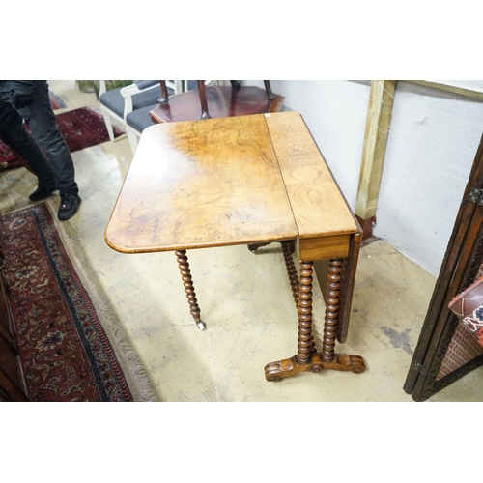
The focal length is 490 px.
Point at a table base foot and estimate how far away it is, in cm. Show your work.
Location: (313, 365)
Opposite edges: (265, 370), (363, 360)
Apparent size = sqrt((363 - 265)^2 + (370 - 360)^2) = 99 px
Real size ≈ 38.0 cm
Depth = focal length * real size / apparent size = 490 * 38.0 / 99 = 188.1 cm
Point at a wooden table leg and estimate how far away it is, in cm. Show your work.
Location: (305, 331)
Opposite edges: (309, 371), (330, 260)
Apparent size = sqrt((330 - 309)^2 + (371 - 260)^2) = 113 px
Real size ≈ 42.7 cm
Depth = focal length * real size / apparent size = 490 * 42.7 / 113 = 185.2 cm
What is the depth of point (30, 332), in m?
2.177
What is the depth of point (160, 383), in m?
1.949
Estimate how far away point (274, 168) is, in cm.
171.6
